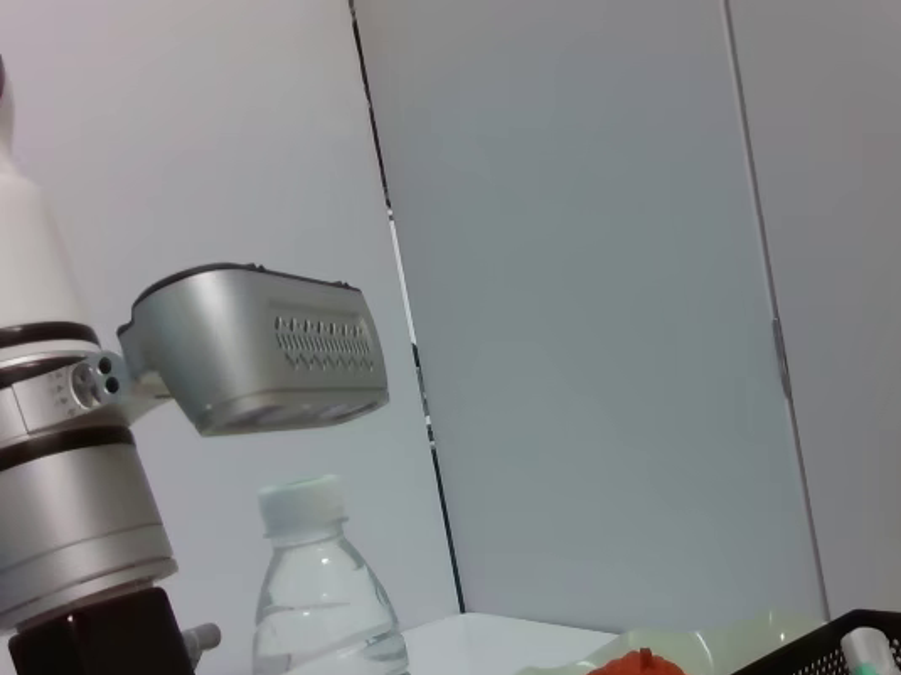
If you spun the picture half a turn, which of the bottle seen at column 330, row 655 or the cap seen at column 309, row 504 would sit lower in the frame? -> The cap.
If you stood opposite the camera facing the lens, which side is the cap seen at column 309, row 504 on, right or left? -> Right.
